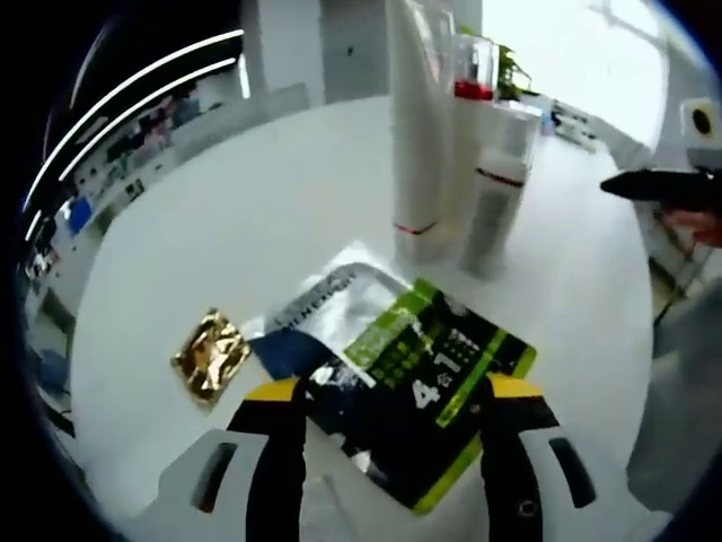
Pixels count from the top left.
Q: Which one's further back, the spot at (416, 134) or the spot at (572, 247)? Answer in a sentence.
A: I think the spot at (572, 247).
Q: How far off is the spot at (508, 150) from the spot at (191, 277)? Answer in a sentence.
A: It comes to 28.1 centimetres.
Q: What's the 3D distance the spot at (454, 217) to the spot at (572, 247)? Tell me briefly.
A: 15.6 centimetres
